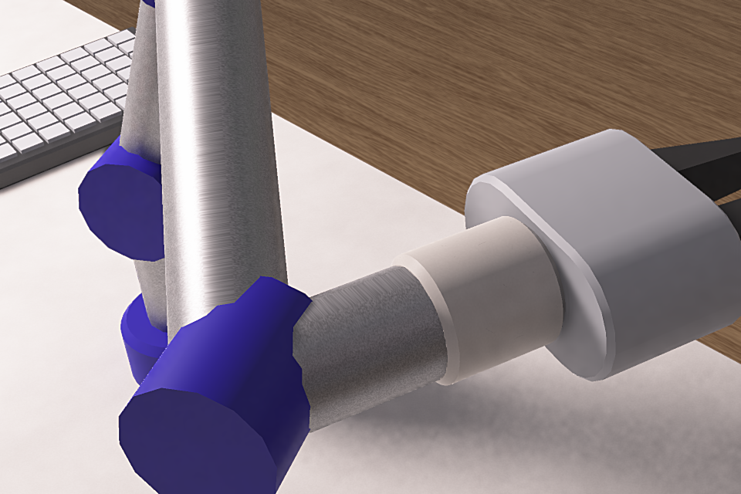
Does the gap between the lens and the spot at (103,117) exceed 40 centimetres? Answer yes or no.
Yes

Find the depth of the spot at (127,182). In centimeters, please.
About 68.0 centimetres

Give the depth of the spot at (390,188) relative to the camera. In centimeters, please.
About 89.6 centimetres

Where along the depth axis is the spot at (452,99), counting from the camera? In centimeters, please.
About 281.7 centimetres

